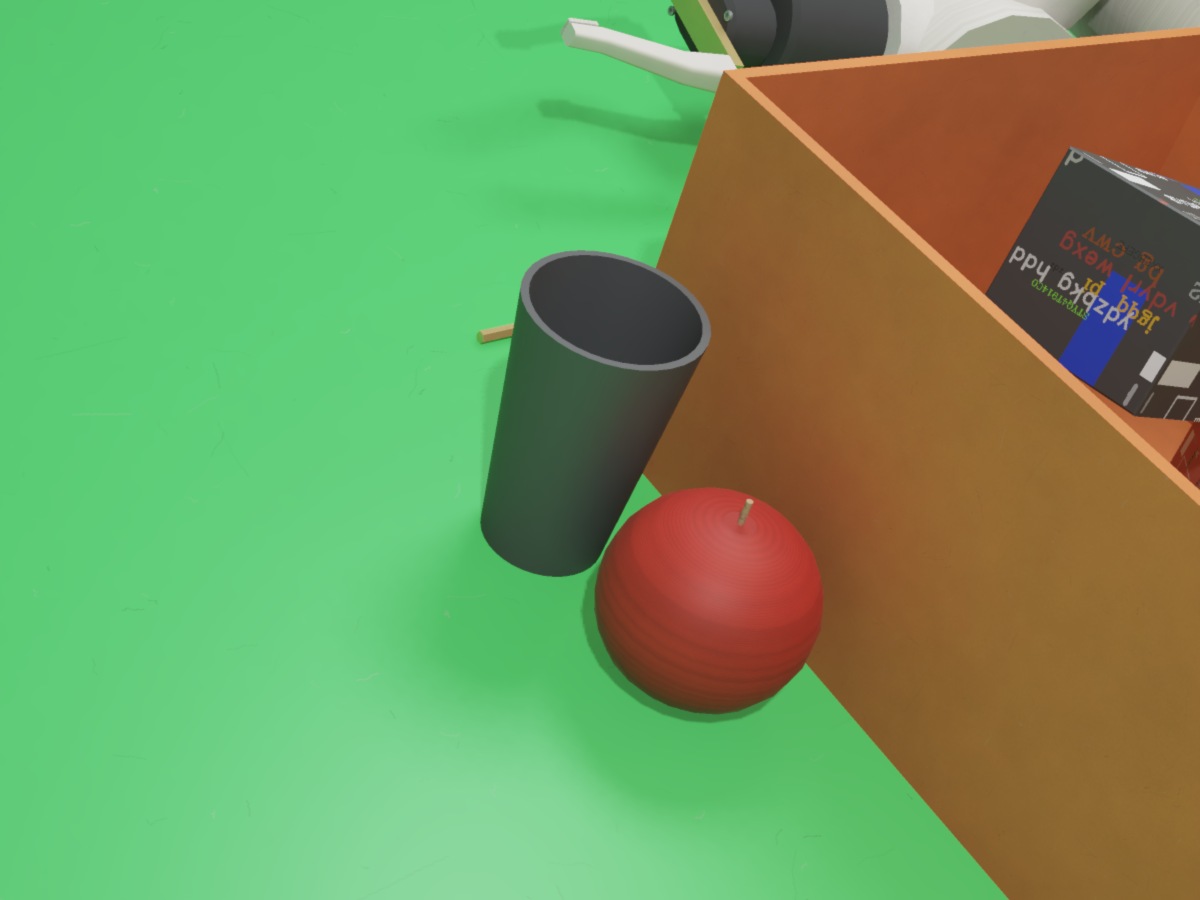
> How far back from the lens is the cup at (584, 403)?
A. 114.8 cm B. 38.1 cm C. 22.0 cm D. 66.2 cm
D
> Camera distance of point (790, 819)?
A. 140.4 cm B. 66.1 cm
B
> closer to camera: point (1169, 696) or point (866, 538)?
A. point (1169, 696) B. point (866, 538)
A
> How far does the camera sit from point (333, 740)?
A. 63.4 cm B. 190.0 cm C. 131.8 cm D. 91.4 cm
A
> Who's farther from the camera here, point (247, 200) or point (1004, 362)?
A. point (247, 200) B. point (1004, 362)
A
